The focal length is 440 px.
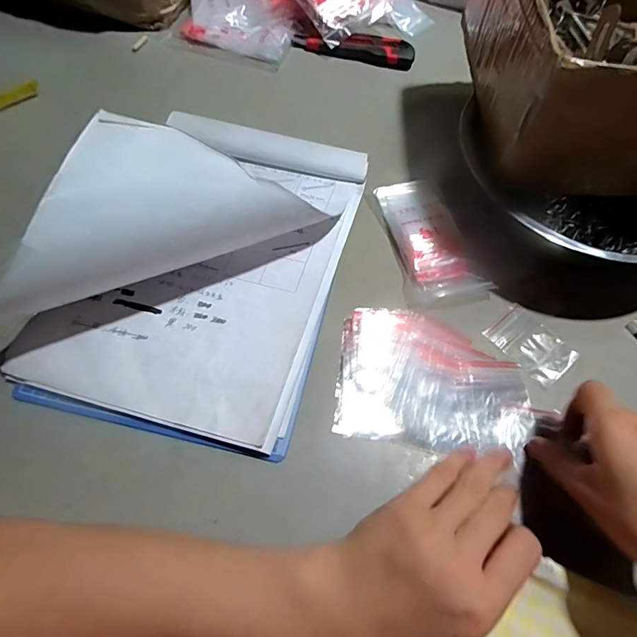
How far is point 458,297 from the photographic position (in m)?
0.391

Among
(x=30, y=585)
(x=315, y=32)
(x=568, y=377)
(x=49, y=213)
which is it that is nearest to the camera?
(x=30, y=585)

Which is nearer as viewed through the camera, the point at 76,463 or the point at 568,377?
the point at 76,463

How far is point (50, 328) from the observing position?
356 mm

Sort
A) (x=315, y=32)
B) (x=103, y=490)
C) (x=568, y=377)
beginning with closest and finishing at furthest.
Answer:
(x=103, y=490) → (x=568, y=377) → (x=315, y=32)

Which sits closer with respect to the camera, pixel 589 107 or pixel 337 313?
pixel 589 107

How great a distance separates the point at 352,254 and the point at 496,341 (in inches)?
5.92

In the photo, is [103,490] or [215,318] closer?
[103,490]

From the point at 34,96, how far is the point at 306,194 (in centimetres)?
33.4

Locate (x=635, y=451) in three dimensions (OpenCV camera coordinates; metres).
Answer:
(0.182, 0.076, 0.245)

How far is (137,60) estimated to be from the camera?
0.548 metres

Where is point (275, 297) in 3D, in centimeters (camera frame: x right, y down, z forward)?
(-3.6, -1.9, 38.3)

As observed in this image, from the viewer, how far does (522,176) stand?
0.357 metres

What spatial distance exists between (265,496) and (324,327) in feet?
0.456

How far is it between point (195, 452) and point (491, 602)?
0.690 ft

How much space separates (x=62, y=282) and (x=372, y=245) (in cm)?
25.5

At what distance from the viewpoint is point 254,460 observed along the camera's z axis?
1.064 ft

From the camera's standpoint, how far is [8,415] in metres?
0.340

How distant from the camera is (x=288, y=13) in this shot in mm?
560

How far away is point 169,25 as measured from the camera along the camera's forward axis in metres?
0.573

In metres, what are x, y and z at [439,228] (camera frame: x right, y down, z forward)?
(0.116, -0.086, 0.411)

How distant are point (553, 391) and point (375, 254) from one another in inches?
7.64

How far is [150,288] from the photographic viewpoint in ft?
1.253
